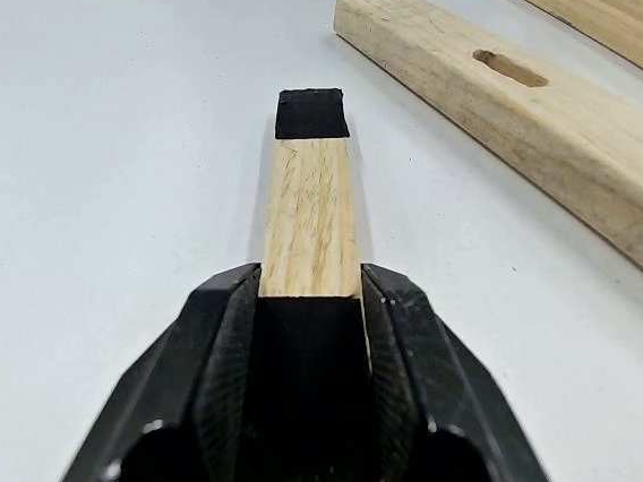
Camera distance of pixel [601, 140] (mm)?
119mm, roughly.
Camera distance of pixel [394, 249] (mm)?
120mm, roughly.
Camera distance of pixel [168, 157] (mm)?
146mm, roughly.
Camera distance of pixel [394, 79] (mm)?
186mm, roughly.
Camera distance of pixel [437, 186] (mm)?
137mm, roughly.
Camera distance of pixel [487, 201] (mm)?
132mm, roughly.
